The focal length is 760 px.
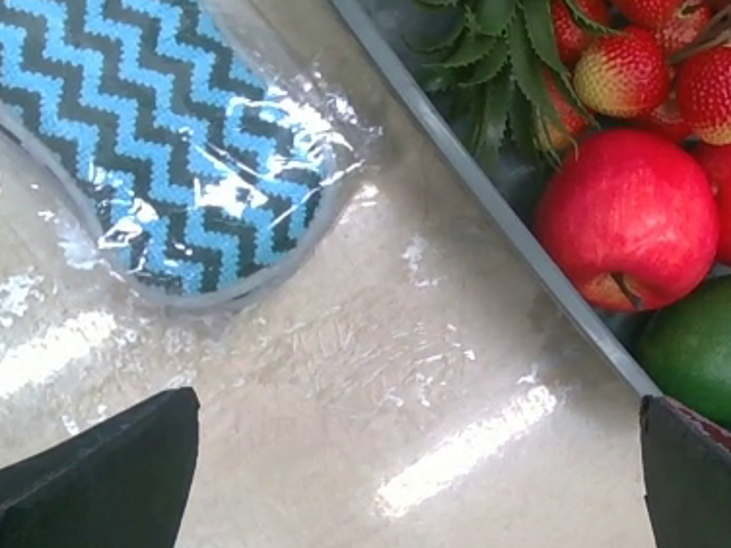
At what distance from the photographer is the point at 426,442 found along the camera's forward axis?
0.348 metres

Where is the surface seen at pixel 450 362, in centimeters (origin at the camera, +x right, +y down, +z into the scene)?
(4.0, 4.1, 35.1)

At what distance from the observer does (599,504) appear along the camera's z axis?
361 mm

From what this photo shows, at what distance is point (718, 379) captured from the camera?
0.310 metres

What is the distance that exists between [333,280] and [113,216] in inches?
4.00

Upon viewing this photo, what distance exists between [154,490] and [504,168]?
0.264m

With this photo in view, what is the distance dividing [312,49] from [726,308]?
0.216 meters

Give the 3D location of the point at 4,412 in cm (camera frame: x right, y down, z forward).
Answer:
(-14.4, 5.6, 32.1)

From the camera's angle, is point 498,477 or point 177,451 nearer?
point 177,451

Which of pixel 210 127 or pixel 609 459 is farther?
pixel 609 459

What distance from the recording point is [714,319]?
1.029 feet

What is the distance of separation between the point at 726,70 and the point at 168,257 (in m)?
0.218

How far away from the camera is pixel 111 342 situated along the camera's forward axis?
32.8 centimetres

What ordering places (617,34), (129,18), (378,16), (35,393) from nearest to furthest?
(129,18) → (617,34) → (35,393) → (378,16)

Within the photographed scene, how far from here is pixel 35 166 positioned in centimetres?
28.8

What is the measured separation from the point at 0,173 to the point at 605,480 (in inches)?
11.90

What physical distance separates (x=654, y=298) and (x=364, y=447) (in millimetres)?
144

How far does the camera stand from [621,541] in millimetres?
363

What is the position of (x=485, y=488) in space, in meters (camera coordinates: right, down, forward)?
(0.057, 0.101, 0.352)

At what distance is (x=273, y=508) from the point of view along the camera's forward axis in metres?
0.337

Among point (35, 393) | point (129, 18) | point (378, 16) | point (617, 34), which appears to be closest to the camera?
point (129, 18)

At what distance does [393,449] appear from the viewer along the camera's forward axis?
346 mm
